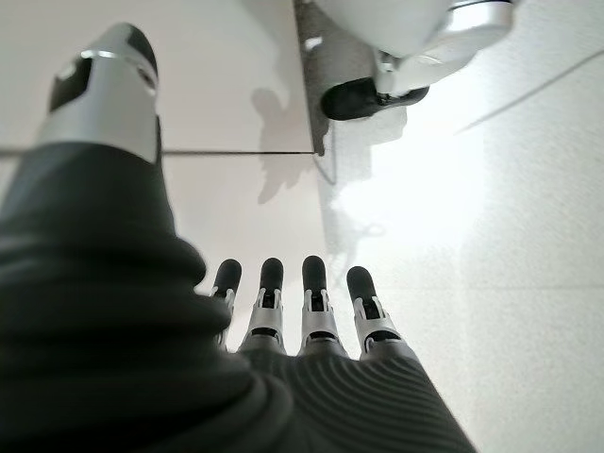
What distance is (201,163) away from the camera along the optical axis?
0.724 ft

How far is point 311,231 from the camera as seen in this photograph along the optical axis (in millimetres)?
499

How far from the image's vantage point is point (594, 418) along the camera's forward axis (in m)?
0.584

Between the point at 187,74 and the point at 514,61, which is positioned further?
the point at 514,61

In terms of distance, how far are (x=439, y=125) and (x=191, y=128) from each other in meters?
0.508

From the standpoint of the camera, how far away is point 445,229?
0.590 m

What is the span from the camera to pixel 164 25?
19.7cm

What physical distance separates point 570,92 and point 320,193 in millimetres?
444

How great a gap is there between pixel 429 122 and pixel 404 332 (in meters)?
0.441

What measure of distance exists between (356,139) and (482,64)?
236 mm

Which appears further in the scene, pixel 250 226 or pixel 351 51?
pixel 351 51

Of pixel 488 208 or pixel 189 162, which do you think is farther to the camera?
pixel 488 208

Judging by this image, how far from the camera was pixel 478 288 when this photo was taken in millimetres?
596

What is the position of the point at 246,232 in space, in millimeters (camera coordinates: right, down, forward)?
(-33, 22, 281)

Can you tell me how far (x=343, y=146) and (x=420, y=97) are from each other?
15.9 centimetres

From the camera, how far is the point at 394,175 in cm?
59.7

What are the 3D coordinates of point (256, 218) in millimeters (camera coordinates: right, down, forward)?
(-26, 9, 305)

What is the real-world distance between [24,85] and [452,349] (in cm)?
76.7

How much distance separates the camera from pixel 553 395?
23.50 inches

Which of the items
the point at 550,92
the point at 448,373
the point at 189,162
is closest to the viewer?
the point at 189,162

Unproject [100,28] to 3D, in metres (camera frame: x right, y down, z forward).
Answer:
(-0.090, -0.089, 0.151)

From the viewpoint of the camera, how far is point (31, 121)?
0.117 meters

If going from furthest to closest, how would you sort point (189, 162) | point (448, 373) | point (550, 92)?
point (448, 373)
point (550, 92)
point (189, 162)
